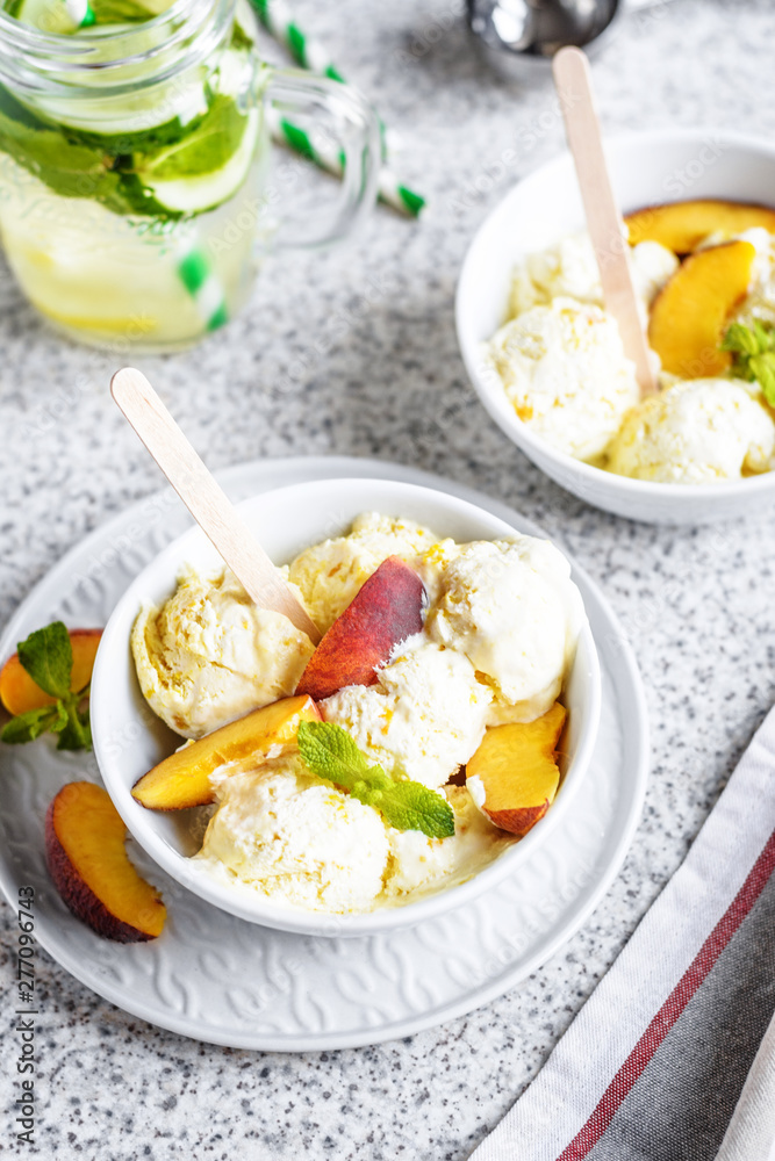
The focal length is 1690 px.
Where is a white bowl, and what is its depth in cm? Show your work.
Pixel: (153, 741)
Opposite edges: (105, 776), (586, 626)
Span in the image = √((586 - 105)² + (776 - 626)²) = 504 px
Real span ≈ 14.0 cm
Depth = focal length · real span / span in the image = 1690 · 14.0 / 504 = 46.9 cm
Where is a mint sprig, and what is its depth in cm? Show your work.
Pixel: (373, 781)
Opposite edges: (299, 733), (453, 834)
Span in the image = √((453 - 299)² + (834 - 733)²) = 184 px
Real span ≈ 4.9 cm
Depth = focal length · real span / span in the image = 1690 · 4.9 / 184 = 45.0 cm
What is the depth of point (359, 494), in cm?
49.9
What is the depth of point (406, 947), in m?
0.484
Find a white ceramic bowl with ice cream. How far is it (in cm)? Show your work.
Pixel: (427, 709)
Opposite edges: (120, 810), (580, 601)
Span in the image = √((580 - 120)² + (810 - 601)²) = 505 px
Real span ≈ 13.7 cm
Depth = focal length · real span / span in the image = 1690 · 13.7 / 505 = 45.8 cm
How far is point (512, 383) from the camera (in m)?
0.540
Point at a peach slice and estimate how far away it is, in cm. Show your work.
Pixel: (221, 750)
Opposite edges: (140, 801), (311, 701)
Span in the image = √((311 - 140)² + (801 - 701)²) = 198 px
Real span ≈ 5.4 cm
Depth = focal length · real span / span in the image = 1690 · 5.4 / 198 = 46.1 cm
